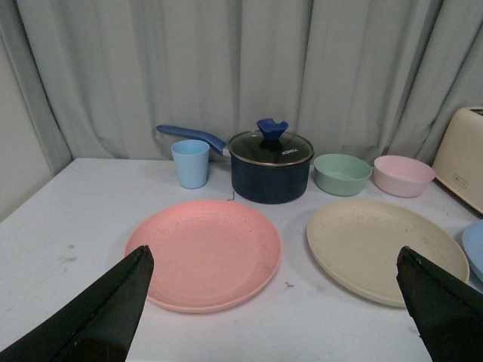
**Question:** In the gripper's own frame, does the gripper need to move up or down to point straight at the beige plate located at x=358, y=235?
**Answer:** You'd move down.

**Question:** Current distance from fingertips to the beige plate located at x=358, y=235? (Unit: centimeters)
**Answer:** Close to 44.0cm.

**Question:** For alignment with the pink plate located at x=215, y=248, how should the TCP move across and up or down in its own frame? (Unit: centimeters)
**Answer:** It's 4.9cm left and 24.9cm down in the gripper's frame.

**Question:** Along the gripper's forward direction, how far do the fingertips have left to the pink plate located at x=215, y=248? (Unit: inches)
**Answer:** 11.0in from the fingertips.

